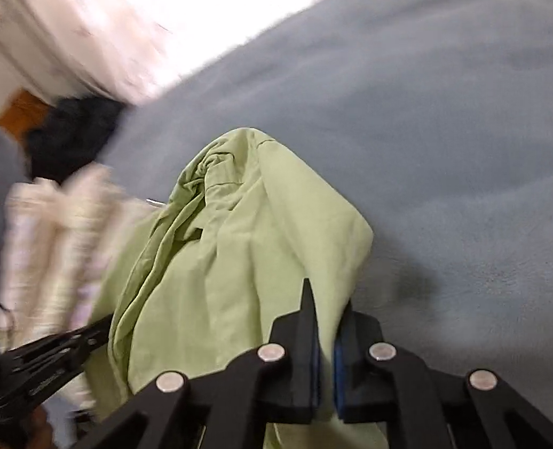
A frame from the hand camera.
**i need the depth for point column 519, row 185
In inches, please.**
7 in

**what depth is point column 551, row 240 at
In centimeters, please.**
14 cm

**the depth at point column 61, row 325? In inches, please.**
12 in

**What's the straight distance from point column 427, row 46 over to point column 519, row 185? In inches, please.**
9 in

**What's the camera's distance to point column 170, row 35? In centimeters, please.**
93 cm

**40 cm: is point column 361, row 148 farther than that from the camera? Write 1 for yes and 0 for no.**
0

